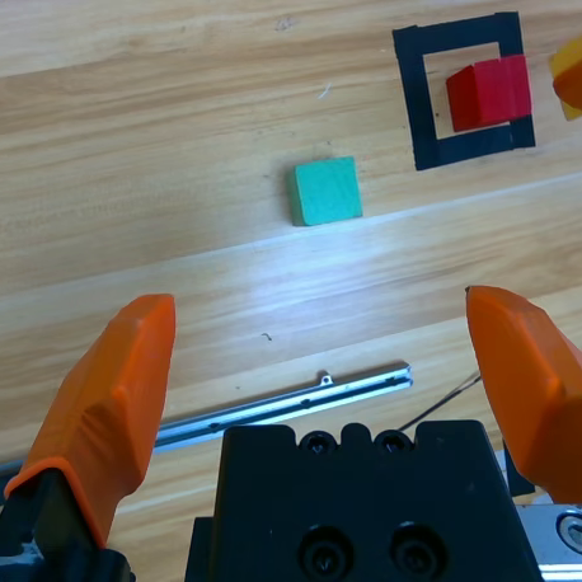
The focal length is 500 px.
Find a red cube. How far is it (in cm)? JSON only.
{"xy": [488, 93], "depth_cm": 33.7}
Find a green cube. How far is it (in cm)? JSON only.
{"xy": [324, 191], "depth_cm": 32.5}
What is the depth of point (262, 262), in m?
0.364
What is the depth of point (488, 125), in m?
0.354
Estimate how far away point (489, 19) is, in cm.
37.3
